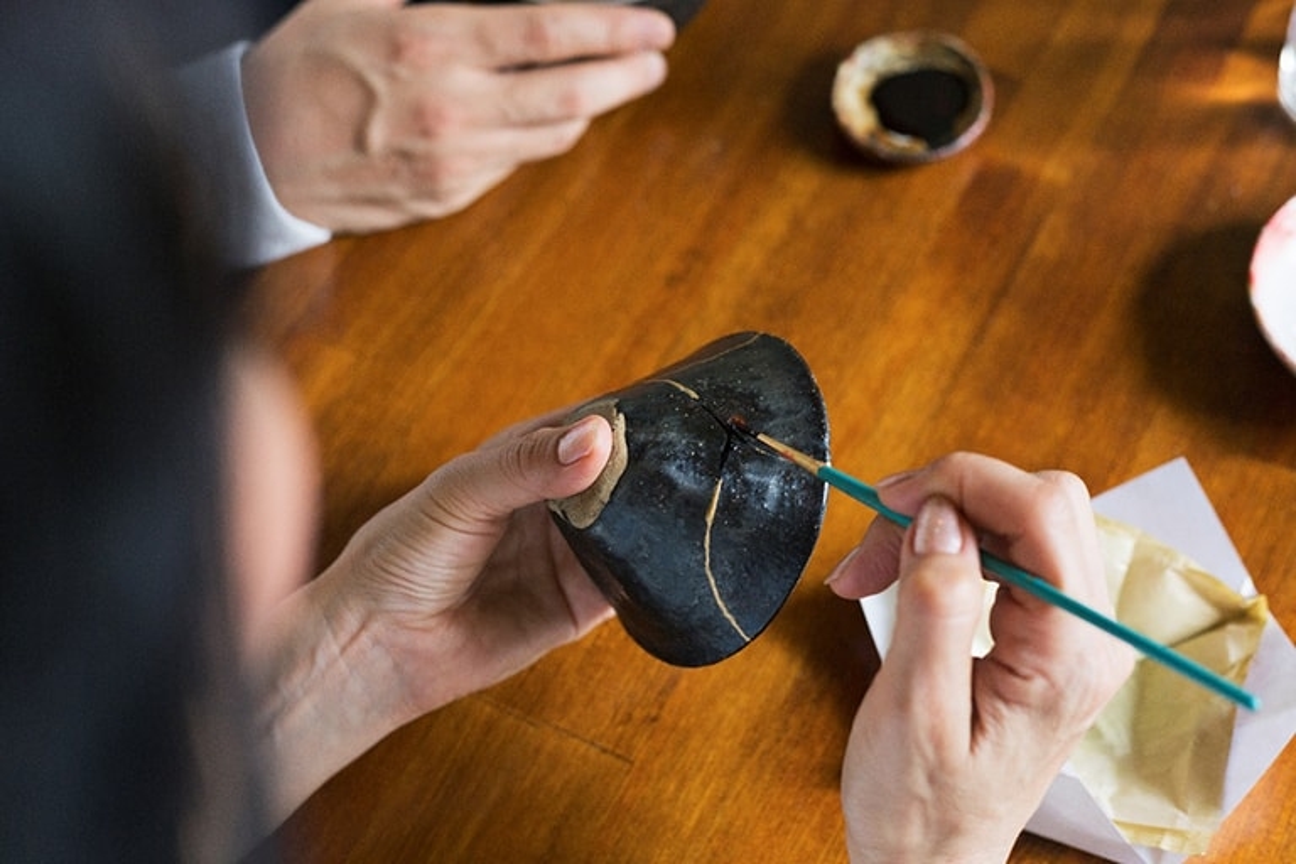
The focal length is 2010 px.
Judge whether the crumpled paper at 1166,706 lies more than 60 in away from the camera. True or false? false
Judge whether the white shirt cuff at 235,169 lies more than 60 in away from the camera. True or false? false
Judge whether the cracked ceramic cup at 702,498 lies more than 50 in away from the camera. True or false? false
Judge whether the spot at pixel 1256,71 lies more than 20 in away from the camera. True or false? true
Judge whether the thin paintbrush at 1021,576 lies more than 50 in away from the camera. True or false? false
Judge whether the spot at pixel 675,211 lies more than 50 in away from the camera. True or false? false
